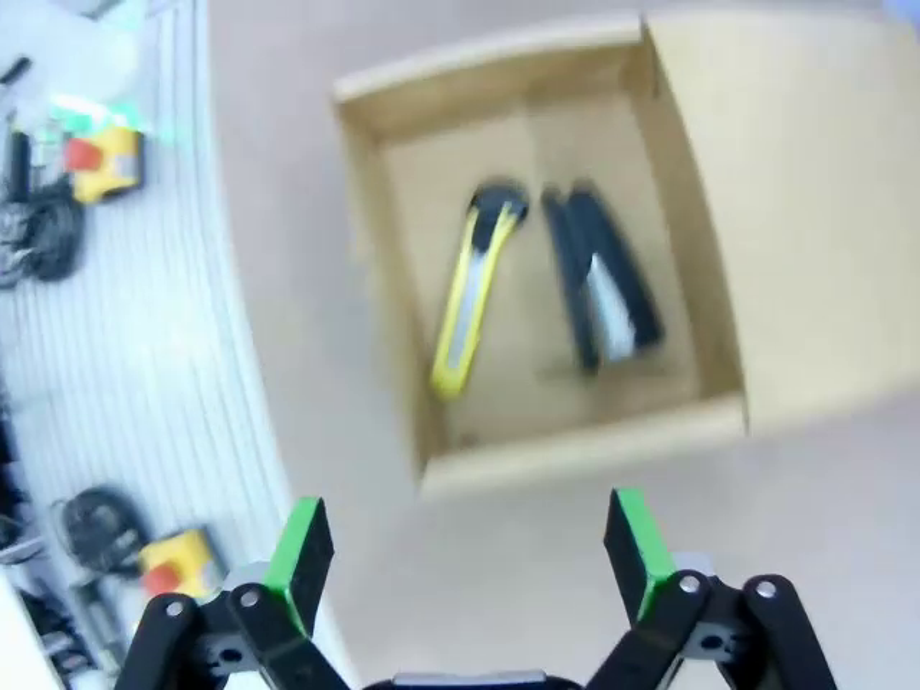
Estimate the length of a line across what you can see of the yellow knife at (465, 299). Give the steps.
Actual span ≈ 14.5 cm
Opposite edges: (434, 389), (508, 182)
Apparent span = √((508 - 434)² + (389 - 182)²) = 220 px
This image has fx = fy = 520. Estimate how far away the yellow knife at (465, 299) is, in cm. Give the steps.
Depth = focal length · actual span / apparent span = 520 · 14.5 / 220 = 34.3 cm
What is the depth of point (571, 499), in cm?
34.9
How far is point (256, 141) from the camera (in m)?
0.360
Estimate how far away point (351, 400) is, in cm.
36.7
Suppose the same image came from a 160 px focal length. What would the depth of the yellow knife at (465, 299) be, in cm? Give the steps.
Depth = focal length · actual span / apparent span = 160 · 14.5 / 220 = 10.5 cm
